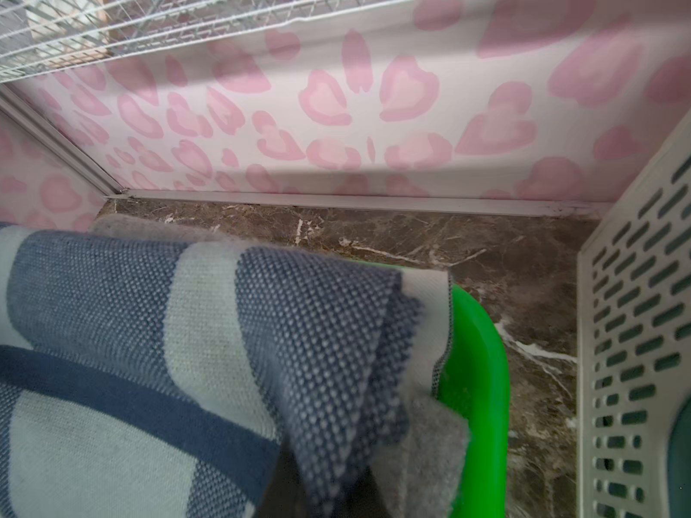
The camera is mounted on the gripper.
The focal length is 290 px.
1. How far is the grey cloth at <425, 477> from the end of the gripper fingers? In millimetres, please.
The gap between the jaw tips and the grey cloth at <425, 477> is about 87 millimetres.
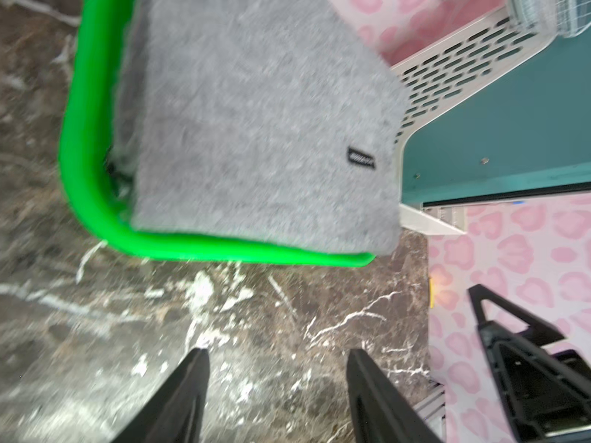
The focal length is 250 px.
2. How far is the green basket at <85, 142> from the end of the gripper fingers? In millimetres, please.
The gap between the jaw tips and the green basket at <85, 142> is about 172 millimetres.
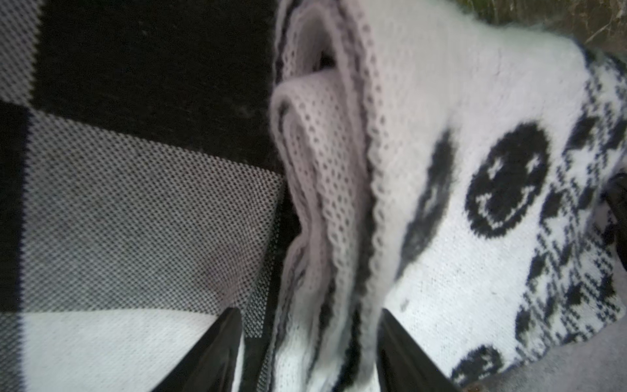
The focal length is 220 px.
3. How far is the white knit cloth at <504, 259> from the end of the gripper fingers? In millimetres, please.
The gap between the jaw tips and the white knit cloth at <504, 259> is about 149 millimetres.
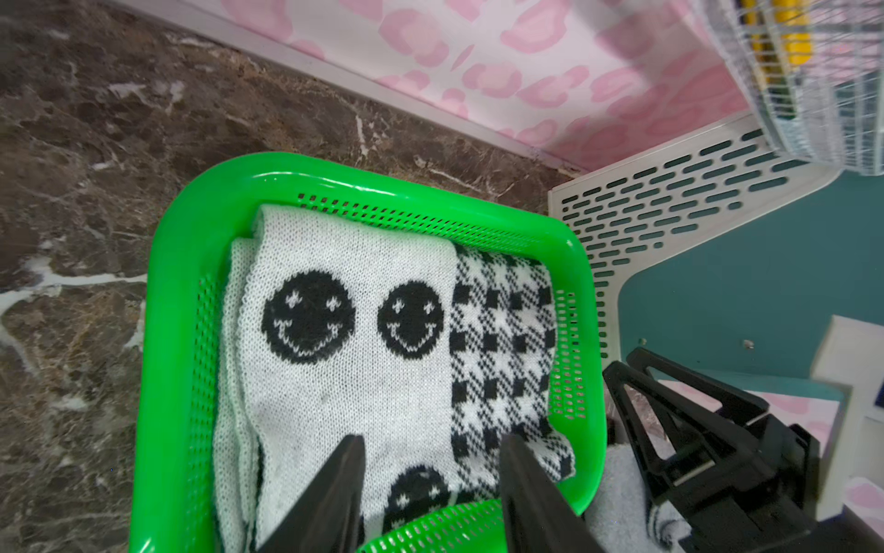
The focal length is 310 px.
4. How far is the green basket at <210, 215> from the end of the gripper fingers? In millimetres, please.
The gap between the jaw tips and the green basket at <210, 215> is about 152 millimetres.
